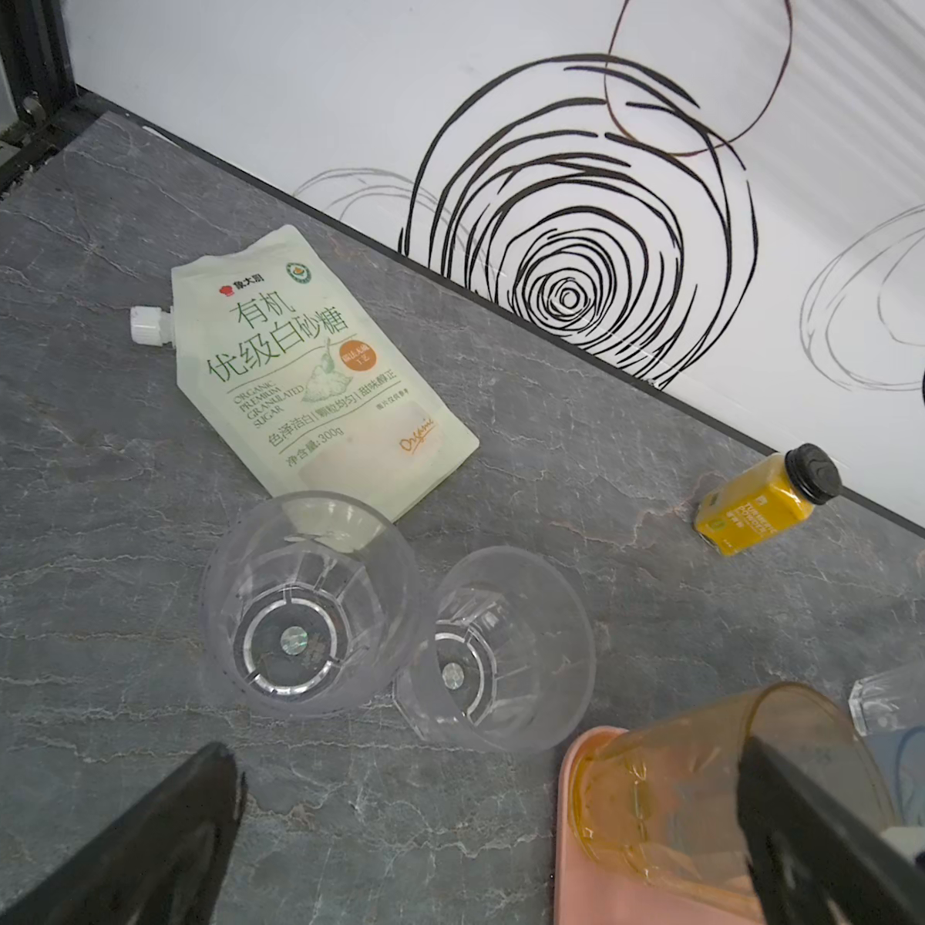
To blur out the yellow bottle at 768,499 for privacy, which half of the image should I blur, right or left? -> right
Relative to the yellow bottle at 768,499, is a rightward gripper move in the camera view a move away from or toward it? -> toward
